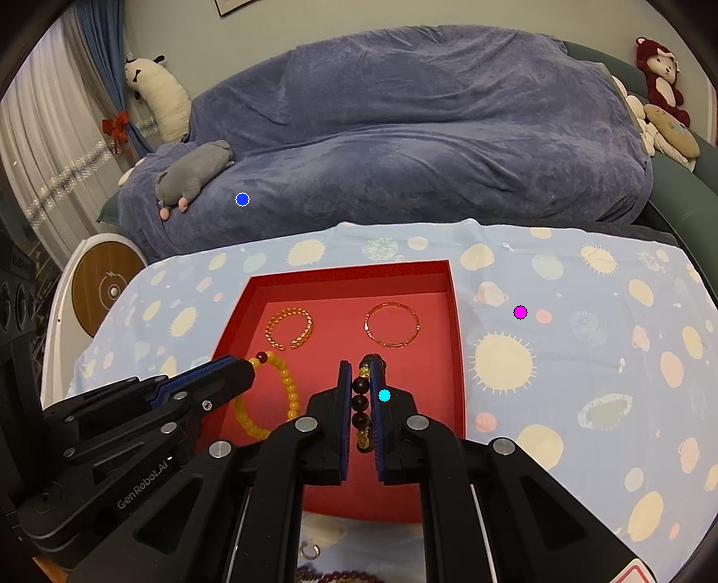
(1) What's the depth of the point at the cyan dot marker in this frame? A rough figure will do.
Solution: 10 cm
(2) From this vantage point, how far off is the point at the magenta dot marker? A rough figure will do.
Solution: 27 cm
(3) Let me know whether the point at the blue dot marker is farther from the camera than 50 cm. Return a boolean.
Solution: true
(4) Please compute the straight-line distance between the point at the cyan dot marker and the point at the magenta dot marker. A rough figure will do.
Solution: 24 cm
